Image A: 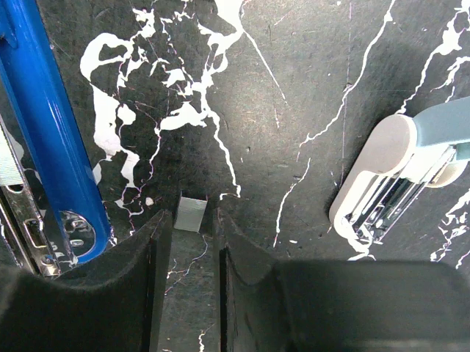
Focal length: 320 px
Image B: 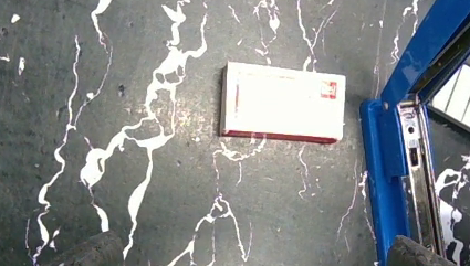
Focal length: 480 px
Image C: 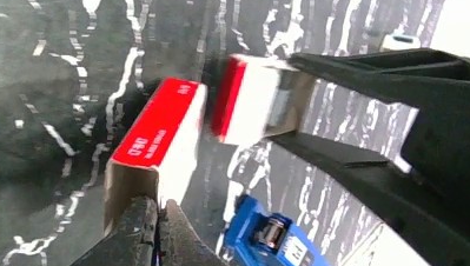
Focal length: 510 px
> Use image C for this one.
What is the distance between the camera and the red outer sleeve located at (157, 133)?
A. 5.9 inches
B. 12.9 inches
A
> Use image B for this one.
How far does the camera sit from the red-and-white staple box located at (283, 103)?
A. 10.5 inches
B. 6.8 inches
A
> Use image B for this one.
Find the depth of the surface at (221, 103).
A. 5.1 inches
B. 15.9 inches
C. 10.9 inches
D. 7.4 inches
C
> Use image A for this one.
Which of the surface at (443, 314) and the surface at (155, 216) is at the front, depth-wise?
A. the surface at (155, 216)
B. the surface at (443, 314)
B
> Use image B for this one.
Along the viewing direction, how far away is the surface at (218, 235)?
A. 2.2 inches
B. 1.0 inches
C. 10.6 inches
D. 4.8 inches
C
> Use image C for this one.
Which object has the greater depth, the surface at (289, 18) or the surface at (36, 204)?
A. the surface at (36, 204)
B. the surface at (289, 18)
B
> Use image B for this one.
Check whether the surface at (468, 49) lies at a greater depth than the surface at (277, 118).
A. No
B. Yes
A
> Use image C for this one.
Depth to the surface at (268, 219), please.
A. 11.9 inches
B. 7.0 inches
A
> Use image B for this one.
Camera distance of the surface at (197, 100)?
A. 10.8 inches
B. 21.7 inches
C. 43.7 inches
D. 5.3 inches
A
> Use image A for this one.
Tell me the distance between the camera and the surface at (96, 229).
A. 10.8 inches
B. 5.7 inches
B
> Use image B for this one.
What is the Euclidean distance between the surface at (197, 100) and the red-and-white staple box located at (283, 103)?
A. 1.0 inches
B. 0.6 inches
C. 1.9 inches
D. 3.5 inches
C
